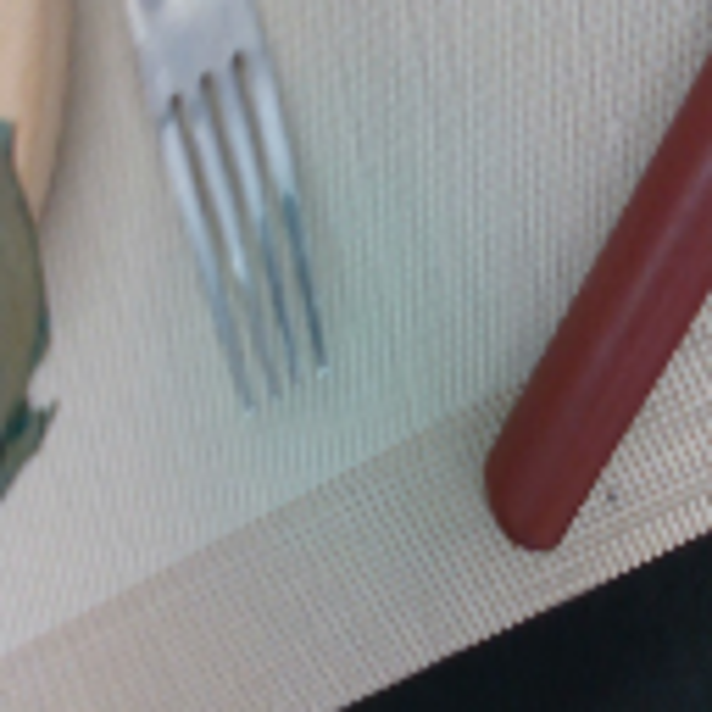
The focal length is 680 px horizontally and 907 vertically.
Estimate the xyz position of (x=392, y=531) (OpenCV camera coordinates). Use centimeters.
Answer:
(0.9, 2.9, 15.7)

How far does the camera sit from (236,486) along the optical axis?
0.508 feet

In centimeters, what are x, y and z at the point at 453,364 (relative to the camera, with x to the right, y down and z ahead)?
(2.1, 0.0, 14.7)

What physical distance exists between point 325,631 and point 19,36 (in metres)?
0.113

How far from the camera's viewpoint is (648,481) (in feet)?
0.496

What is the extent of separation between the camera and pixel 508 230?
0.139 m

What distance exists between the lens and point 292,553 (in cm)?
15.9

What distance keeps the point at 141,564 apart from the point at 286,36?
0.313 ft

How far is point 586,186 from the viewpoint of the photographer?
13.7cm

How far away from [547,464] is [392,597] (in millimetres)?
48

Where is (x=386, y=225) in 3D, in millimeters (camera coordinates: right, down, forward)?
(7, -21, 140)

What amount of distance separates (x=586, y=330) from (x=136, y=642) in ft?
0.387

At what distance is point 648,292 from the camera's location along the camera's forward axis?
12.8 centimetres

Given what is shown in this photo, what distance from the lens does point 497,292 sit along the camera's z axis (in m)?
0.143

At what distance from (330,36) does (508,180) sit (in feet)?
0.135

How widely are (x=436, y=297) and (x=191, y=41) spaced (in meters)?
0.061

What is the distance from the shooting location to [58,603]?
16.4cm

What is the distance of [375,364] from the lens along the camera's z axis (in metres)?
0.148
